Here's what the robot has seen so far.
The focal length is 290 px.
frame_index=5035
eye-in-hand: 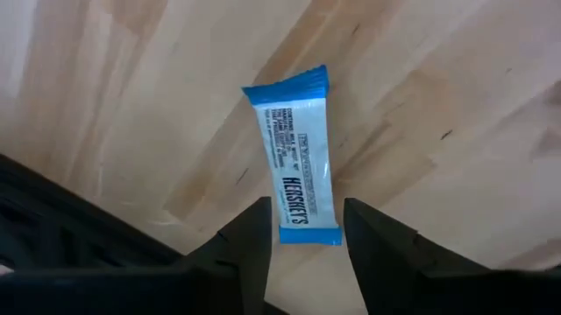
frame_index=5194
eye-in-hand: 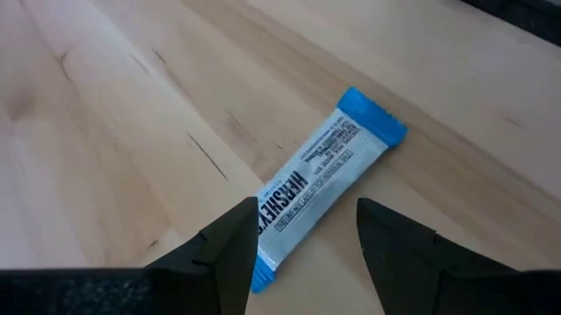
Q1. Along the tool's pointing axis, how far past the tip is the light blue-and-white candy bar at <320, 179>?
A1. 1.3 centimetres

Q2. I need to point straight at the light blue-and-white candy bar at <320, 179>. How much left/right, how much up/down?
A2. 0.5 centimetres right; 0.7 centimetres up

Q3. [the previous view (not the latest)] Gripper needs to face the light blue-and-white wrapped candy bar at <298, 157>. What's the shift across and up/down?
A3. 0.4 centimetres left; 1.5 centimetres up

